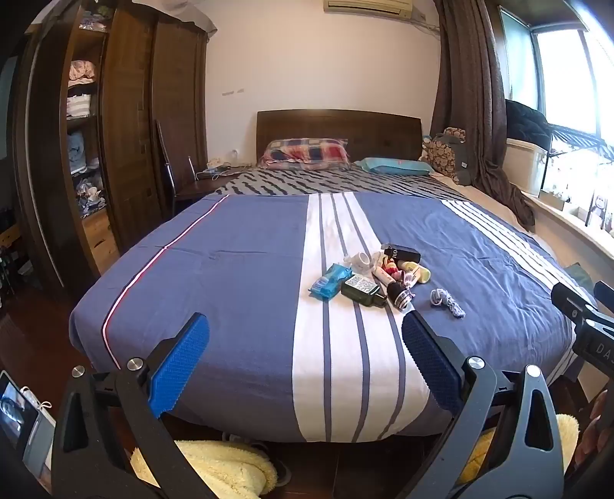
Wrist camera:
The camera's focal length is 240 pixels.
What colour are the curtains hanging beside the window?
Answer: The curtains are dark brown.
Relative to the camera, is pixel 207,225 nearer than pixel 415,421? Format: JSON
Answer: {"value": false}
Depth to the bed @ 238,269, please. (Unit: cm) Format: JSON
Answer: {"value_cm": 50.6}
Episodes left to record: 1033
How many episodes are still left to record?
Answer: There are 1033 episodes left to record.
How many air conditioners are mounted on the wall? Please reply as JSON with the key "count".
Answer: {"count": 1}
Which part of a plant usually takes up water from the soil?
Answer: The roots usually take up water from the soil.
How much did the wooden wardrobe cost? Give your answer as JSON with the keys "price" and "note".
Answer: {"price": null, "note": "The photo can't tell me what the wardrobe cost."}
